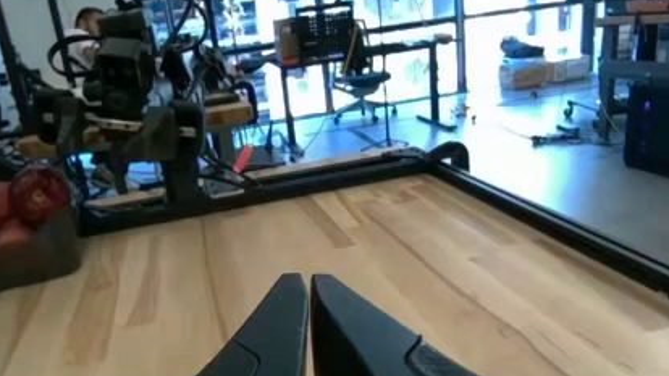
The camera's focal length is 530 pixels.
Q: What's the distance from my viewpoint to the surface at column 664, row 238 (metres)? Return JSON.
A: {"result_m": 2.673}
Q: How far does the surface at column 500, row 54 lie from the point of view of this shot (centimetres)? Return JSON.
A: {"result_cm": 479.2}
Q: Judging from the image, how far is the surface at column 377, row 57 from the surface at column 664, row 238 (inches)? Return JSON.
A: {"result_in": 97.6}
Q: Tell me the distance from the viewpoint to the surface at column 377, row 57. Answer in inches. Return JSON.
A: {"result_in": 173.0}
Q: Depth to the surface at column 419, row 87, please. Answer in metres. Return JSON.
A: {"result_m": 4.675}
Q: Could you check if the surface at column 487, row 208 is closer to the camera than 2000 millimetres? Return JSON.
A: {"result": true}
